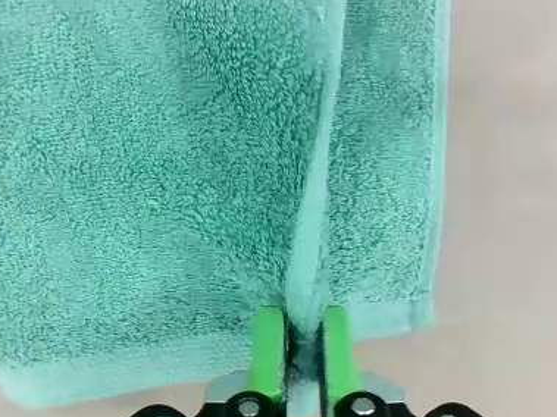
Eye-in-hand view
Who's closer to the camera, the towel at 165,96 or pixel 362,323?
I'd say the towel at 165,96.
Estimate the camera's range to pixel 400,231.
I'd estimate 20.5 centimetres.
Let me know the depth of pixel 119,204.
Around 18.3 centimetres.
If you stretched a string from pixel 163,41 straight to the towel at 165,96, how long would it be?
They're about 1.8 centimetres apart.
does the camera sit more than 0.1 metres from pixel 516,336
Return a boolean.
True
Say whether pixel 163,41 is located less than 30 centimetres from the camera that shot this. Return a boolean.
True
